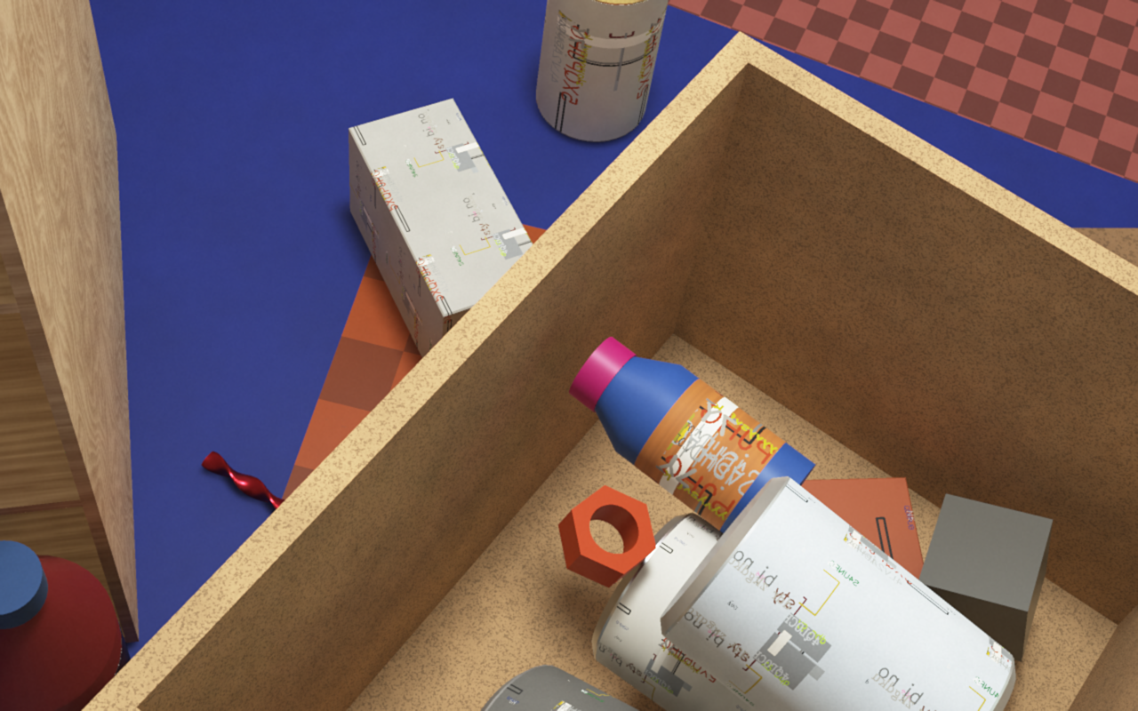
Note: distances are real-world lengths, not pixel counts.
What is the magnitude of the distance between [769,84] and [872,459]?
238 mm

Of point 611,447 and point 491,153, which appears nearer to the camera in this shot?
point 611,447

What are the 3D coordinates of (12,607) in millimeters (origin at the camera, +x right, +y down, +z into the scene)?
(-203, 92, 604)

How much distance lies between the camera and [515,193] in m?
0.951

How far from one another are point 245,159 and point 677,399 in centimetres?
38.0

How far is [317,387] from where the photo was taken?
870 millimetres

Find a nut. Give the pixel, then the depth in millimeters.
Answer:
(619, 516), 659 millimeters

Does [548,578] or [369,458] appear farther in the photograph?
[548,578]

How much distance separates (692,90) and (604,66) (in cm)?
21.3

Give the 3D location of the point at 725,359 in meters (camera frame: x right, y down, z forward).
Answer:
(0.084, 0.002, 0.892)

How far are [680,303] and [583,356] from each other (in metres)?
0.123

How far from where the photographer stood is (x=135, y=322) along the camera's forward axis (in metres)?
0.880

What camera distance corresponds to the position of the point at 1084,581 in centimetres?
83.0

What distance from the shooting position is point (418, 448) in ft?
2.100

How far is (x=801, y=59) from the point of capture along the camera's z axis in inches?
40.51

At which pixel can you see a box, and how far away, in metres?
(431, 215), 0.846 metres

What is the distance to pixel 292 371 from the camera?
2.864 ft

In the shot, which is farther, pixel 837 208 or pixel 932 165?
pixel 837 208

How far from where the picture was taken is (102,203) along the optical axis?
0.820m
